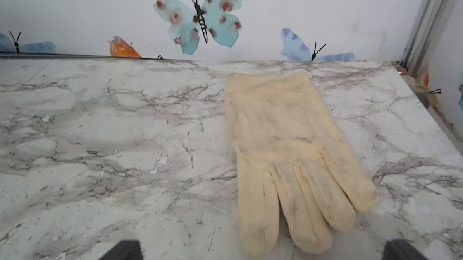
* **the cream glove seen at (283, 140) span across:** 5.0 in
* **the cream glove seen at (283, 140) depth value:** 11.6 in
